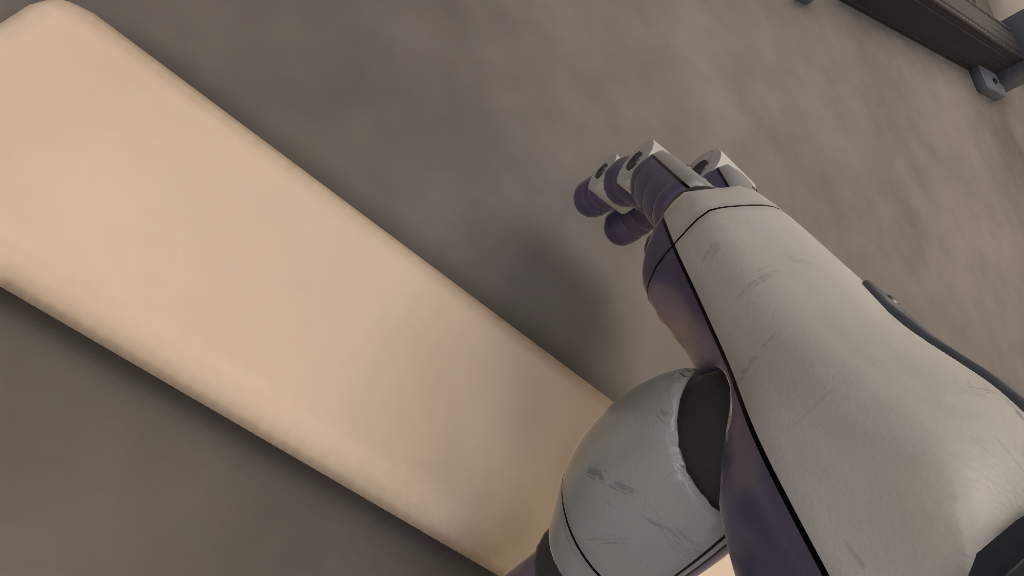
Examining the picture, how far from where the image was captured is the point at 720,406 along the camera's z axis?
9.3cm

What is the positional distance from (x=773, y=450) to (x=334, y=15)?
8.45 inches

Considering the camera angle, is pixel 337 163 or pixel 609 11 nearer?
pixel 337 163

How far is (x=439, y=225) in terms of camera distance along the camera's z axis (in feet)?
0.74

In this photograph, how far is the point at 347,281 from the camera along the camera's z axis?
174 mm

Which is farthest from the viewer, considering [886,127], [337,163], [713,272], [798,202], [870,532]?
[886,127]

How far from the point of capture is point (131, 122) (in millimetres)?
155

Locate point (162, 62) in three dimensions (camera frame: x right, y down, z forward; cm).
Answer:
(-10.4, -6.7, 18.7)

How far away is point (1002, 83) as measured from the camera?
0.73 m

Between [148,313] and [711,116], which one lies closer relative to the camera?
[148,313]

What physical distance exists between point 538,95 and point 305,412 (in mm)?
179

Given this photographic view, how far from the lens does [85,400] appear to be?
0.492 feet

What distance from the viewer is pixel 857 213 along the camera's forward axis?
426 mm

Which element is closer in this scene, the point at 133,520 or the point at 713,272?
the point at 713,272

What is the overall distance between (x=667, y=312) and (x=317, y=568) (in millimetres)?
116

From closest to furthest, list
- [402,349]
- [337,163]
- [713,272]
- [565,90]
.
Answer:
[713,272] < [402,349] < [337,163] < [565,90]

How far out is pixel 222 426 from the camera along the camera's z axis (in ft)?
0.54

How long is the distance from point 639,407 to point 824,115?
1.391 feet

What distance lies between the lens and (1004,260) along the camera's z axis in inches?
22.41

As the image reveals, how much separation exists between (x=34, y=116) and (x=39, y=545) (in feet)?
0.31

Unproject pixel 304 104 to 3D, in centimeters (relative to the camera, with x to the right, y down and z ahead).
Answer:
(-6.9, -6.1, 21.0)

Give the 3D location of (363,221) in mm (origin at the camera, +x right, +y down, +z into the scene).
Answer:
(-43, -19, 185)

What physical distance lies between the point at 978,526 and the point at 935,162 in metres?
0.60
